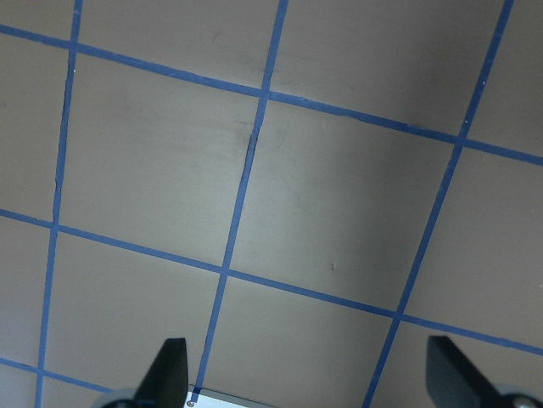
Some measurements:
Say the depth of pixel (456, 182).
47.9 centimetres
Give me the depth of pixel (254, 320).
54.6 centimetres
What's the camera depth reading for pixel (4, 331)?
58.7 centimetres
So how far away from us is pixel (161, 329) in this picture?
56.2 centimetres
